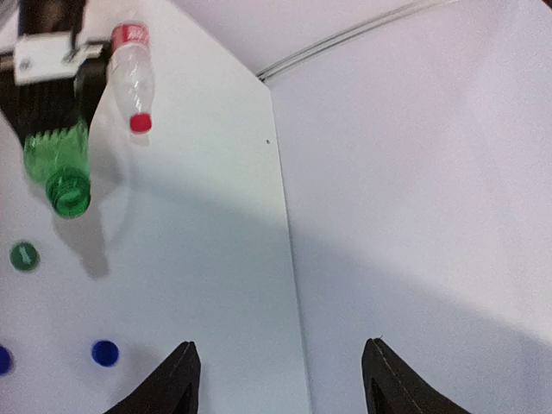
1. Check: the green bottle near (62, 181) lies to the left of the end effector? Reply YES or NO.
YES
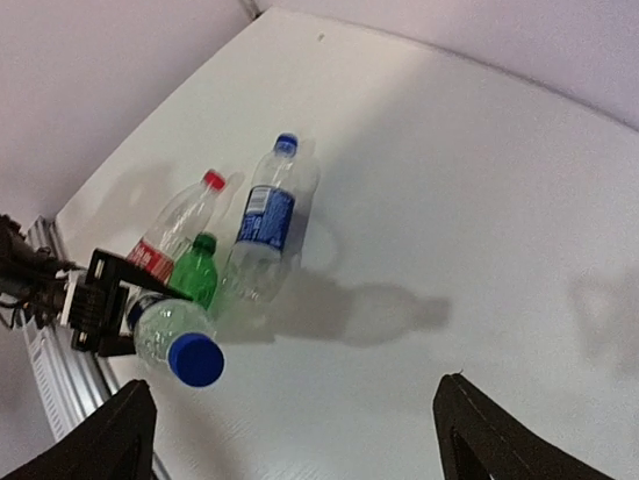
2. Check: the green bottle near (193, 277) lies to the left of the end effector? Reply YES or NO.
YES
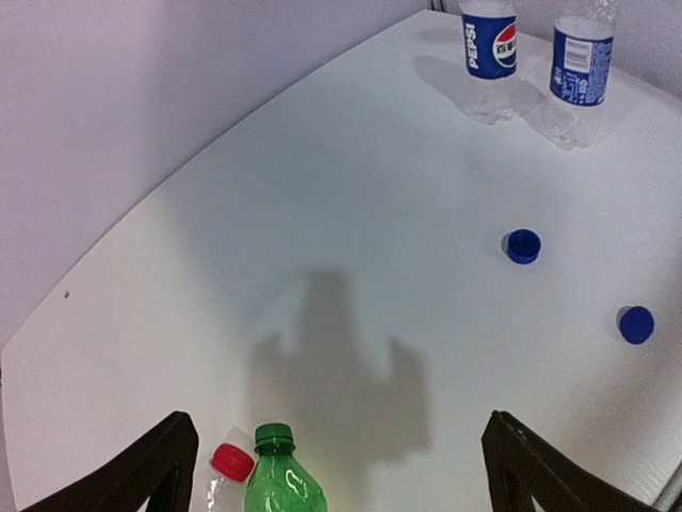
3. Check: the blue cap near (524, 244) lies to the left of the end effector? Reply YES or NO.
NO
